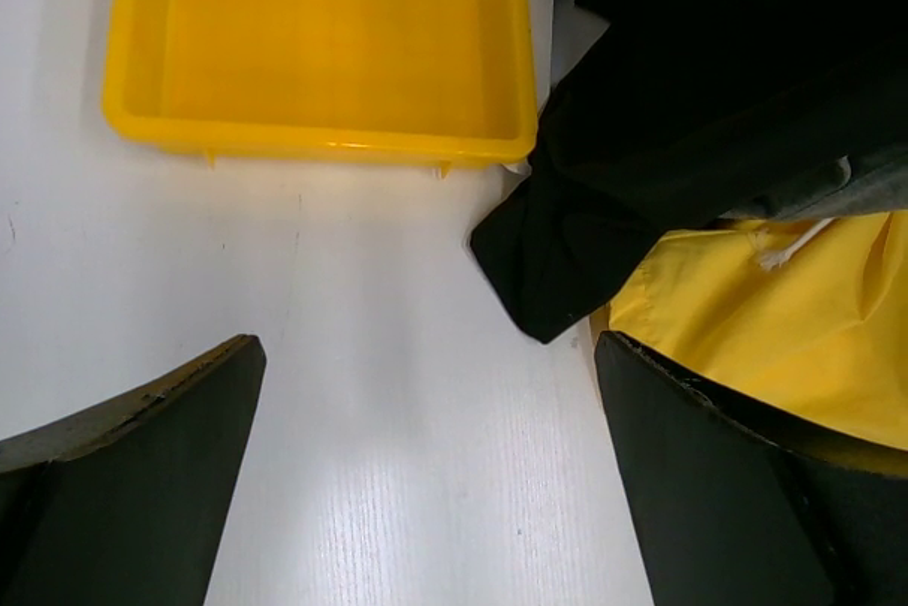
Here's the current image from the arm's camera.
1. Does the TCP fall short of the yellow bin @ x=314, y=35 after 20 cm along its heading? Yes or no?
Yes
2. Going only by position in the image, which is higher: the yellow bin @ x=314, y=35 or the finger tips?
The yellow bin @ x=314, y=35
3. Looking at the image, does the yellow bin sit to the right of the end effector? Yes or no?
No
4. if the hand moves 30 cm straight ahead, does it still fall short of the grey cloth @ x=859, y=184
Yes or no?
No
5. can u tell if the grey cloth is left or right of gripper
Right
